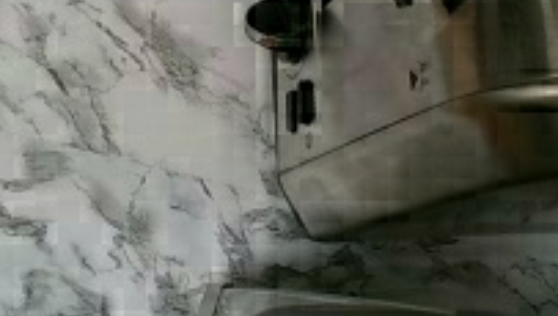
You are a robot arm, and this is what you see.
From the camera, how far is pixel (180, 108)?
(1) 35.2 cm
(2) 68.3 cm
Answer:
1
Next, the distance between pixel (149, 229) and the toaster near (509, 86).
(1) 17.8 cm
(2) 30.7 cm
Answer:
1
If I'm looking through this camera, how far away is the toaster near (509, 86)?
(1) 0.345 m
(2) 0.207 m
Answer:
2
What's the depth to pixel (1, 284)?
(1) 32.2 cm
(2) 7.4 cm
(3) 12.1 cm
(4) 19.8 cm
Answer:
1
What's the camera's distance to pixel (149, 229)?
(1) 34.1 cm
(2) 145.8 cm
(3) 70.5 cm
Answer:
1
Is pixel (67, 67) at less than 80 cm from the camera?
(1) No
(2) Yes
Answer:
2
